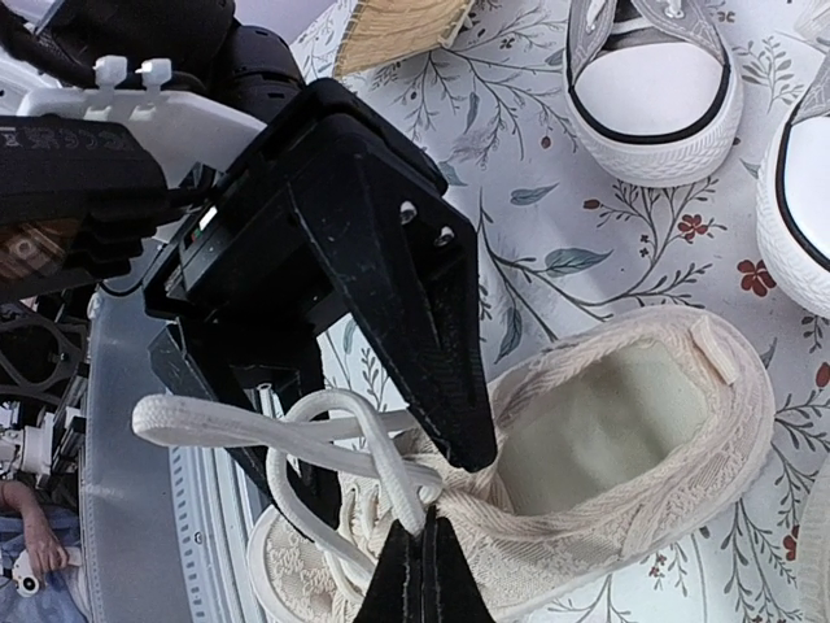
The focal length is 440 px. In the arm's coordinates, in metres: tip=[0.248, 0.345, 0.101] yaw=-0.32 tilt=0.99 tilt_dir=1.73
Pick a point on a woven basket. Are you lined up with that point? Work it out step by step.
Woven basket: pixel (387, 31)
Where the gripper would land if lowered vertically: (466, 527)
Gap right in the picture ~ -0.075 m
Gap up in the picture ~ 0.354 m
Picture right, in the arm's axes = (cos(yaw), sin(yaw)) = (cos(-0.32), sin(-0.32)) = (0.949, -0.315)
Picture up, in the arm's axes = (-sin(yaw), cos(yaw)) = (0.315, 0.949)
Move = gap right * picture right + gap up * picture up = -0.075 * (0.949, -0.315) + 0.354 * (0.315, 0.949) = (0.040, 0.360) m
Target = tip + move = (0.248, 0.345) + (0.040, 0.360) = (0.288, 0.705) m
Length of the move = sqrt(0.040**2 + 0.360**2) = 0.362 m
Lined up (within 0.02 m)? 0.362 >= 0.02, so no
